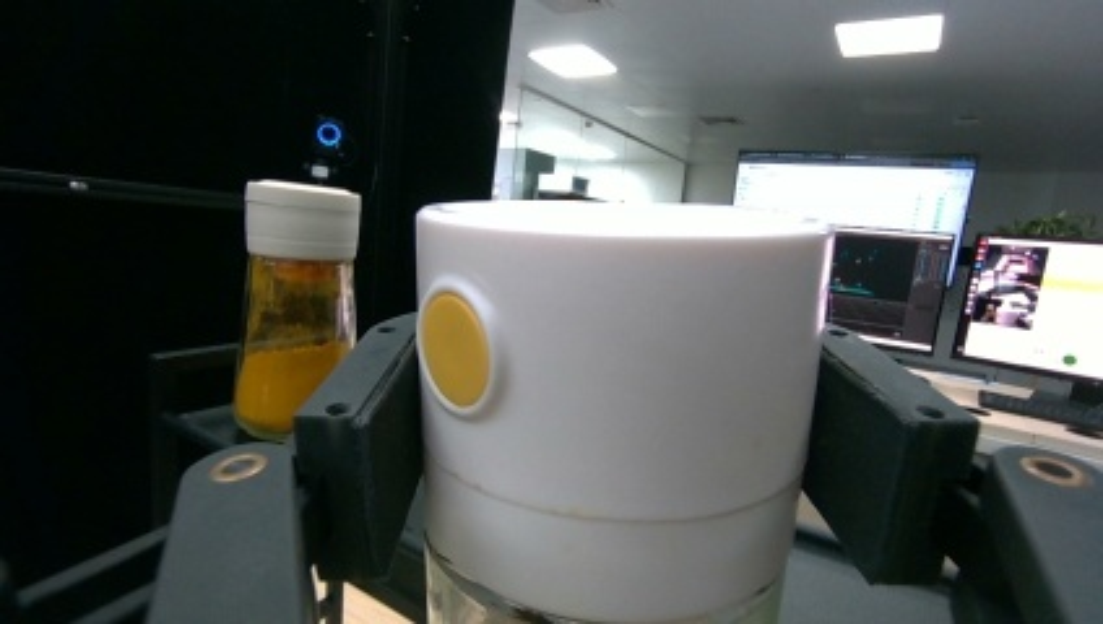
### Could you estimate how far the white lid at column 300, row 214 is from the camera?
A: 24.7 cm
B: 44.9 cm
A

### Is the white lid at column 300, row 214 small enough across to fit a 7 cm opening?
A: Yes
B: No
A

